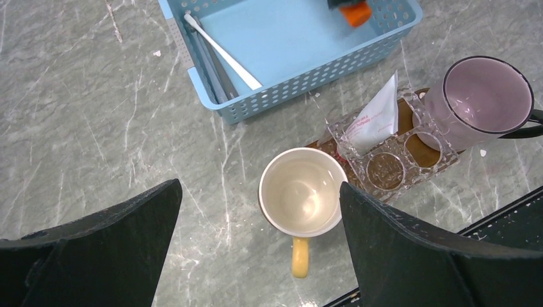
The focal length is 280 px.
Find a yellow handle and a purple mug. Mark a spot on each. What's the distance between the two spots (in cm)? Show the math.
Yellow handle: at (300, 244), depth: about 24.2 cm
Purple mug: at (478, 102), depth: about 34.1 cm
Offset across the image: about 27.4 cm
Depth offset = 34.1 - 24.2 = 9.9 cm
Total distance = sqrt(offset across the image^2 + depth offset^2) = sqrt(27.4^2 + 9.9^2) = 29.1 cm
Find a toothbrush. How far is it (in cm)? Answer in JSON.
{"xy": [246, 76], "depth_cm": 40.4}
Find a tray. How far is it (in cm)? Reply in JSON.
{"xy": [291, 39], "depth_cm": 43.2}
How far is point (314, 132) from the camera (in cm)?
39.7
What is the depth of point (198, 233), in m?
0.367
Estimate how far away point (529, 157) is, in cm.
37.9
